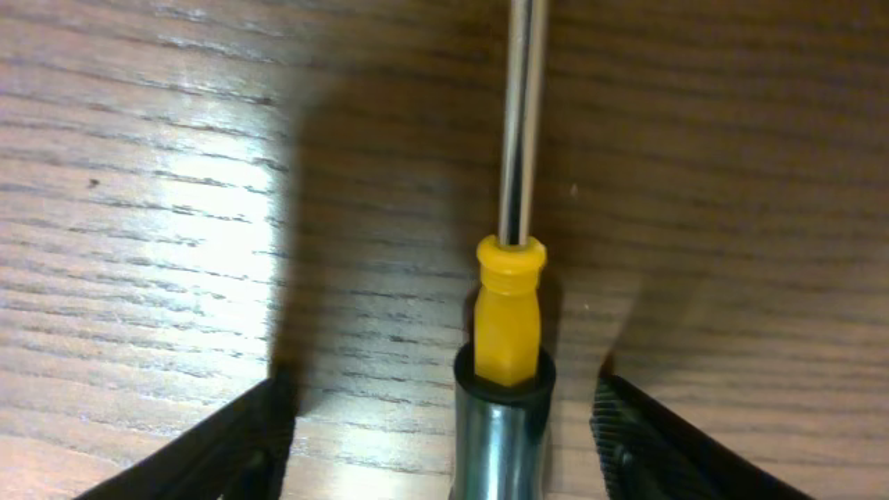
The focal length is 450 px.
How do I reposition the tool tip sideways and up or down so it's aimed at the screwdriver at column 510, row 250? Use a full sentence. To line the gripper up with the screwdriver at column 510, row 250, it should move 1.1cm to the right and 4.1cm up.
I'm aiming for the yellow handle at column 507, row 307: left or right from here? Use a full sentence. The lateral correction needed for the yellow handle at column 507, row 307 is to the right.
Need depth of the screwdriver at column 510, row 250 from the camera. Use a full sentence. The camera sees the screwdriver at column 510, row 250 at a depth of 7.0cm.
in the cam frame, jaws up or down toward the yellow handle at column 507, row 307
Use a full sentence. Seen from the hand camera, aiming at the yellow handle at column 507, row 307 calls for a shift up.
